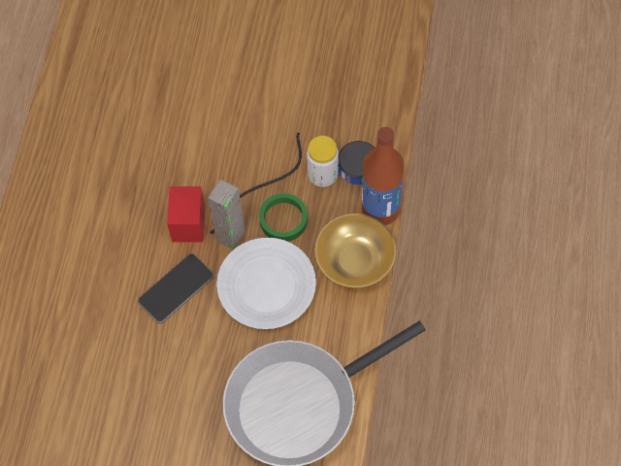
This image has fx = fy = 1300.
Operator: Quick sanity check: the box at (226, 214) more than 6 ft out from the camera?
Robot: yep
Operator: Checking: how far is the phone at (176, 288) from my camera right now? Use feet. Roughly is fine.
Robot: around 8 ft
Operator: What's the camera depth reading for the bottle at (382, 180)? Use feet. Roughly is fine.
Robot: around 8 ft
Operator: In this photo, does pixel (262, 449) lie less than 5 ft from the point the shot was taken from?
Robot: nope
